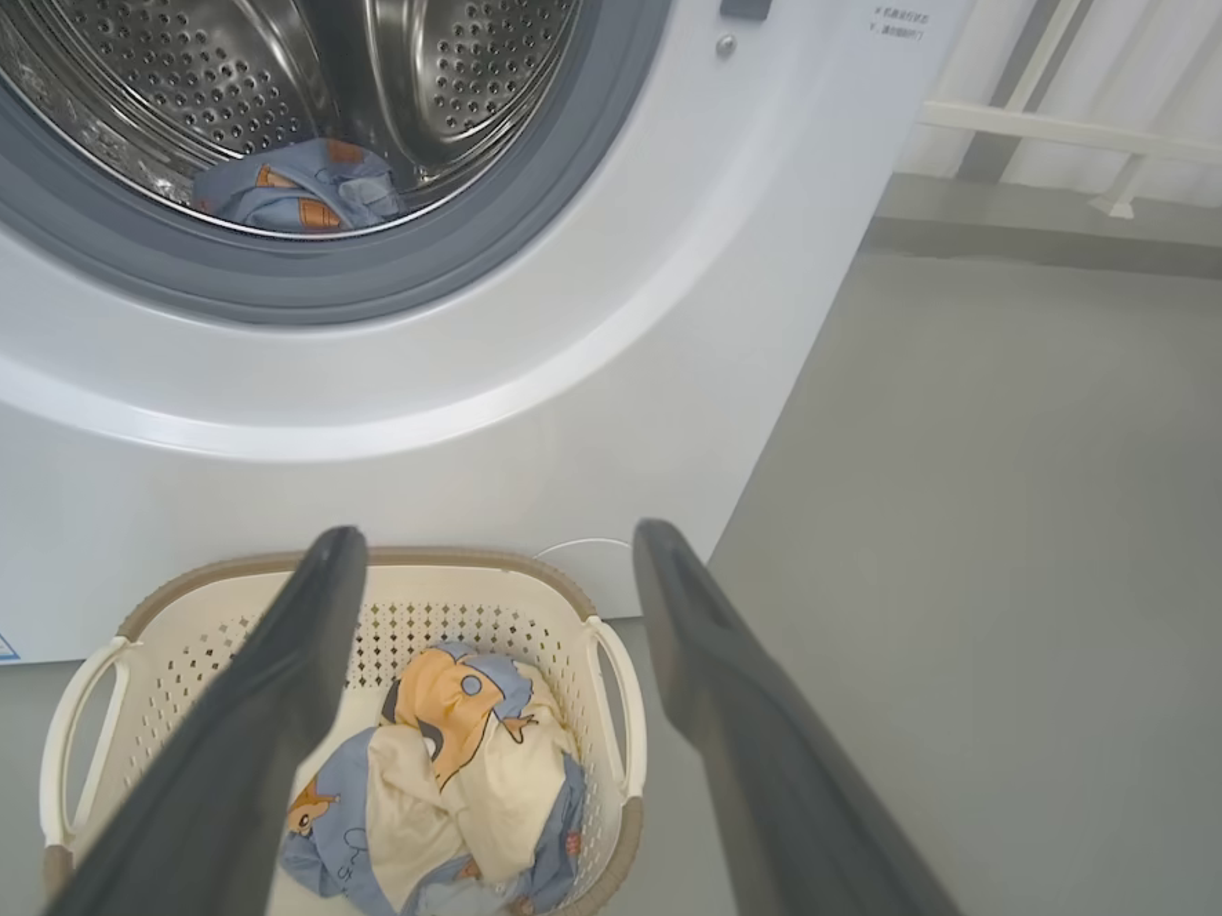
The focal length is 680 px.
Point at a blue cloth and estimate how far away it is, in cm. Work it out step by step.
Location: (312, 185)
Edge pixels: (193, 193), (393, 181)
Size in pixels = sqrt((393 - 193)^2 + (193 - 181)^2) = 200 px
True size: about 12.7 cm
Depth = focal length * true size / size in pixels = 680 * 12.7 / 200 = 43.2 cm
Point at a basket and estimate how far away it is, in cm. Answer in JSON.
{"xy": [490, 599], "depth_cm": 45.3}
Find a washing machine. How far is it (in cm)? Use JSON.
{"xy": [72, 385], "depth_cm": 33.3}
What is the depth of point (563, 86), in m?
0.29
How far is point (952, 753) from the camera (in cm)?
49.0
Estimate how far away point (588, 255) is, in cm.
33.6
